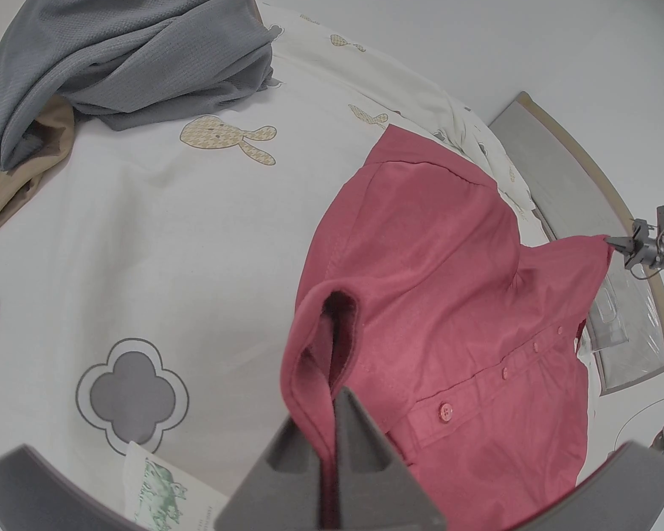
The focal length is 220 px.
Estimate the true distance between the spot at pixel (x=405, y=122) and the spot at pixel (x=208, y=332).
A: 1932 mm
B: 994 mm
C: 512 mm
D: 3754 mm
C
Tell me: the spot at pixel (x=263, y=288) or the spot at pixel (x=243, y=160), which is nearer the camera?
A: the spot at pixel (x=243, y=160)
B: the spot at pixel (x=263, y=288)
B
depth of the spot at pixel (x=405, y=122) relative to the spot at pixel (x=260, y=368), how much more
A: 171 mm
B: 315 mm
B
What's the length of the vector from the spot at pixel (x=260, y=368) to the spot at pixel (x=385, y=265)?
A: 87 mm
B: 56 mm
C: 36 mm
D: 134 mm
A
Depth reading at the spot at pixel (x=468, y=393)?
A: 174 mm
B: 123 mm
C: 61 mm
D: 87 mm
B
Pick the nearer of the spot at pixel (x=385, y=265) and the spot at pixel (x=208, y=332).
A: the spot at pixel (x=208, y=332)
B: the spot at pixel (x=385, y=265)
A
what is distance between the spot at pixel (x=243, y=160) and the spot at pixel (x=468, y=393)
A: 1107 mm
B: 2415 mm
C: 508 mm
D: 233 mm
D
